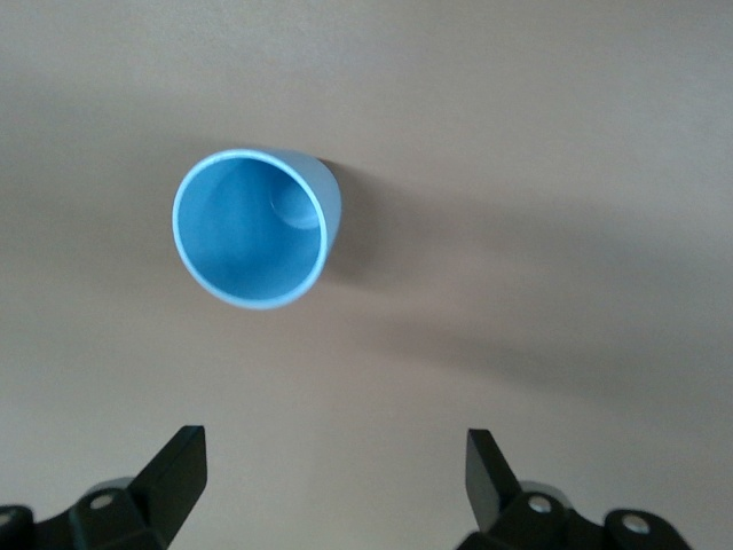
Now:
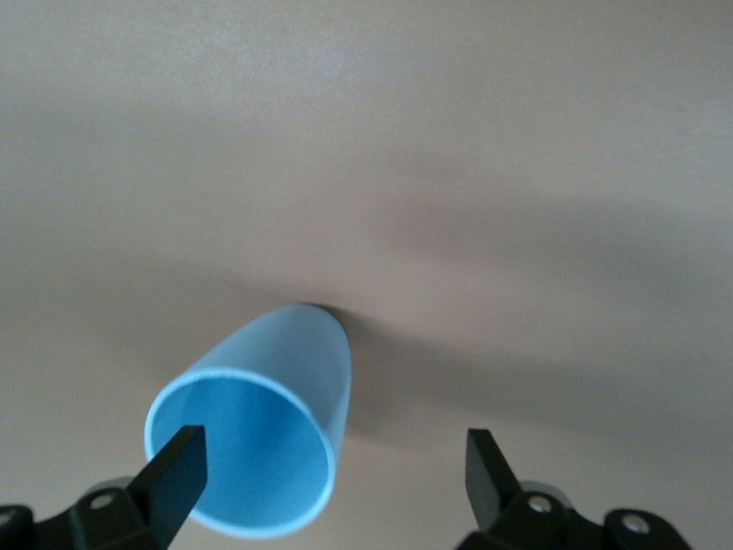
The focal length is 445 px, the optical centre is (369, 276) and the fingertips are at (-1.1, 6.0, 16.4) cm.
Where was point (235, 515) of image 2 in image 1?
[234, 286]
